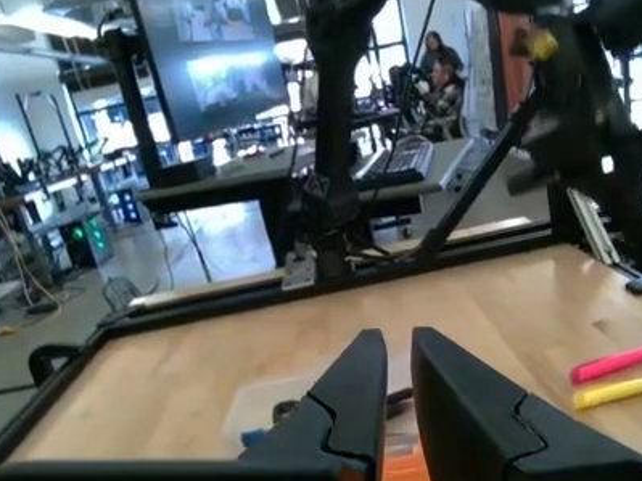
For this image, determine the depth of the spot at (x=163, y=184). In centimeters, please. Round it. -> 132 cm from the camera.
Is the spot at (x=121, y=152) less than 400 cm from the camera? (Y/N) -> N
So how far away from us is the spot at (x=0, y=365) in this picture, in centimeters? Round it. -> Somewhere near 296 cm.
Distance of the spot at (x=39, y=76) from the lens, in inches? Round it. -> Depth: 185 in.
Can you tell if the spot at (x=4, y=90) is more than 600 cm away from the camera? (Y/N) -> N
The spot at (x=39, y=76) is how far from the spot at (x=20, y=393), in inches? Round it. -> Roughly 126 in.
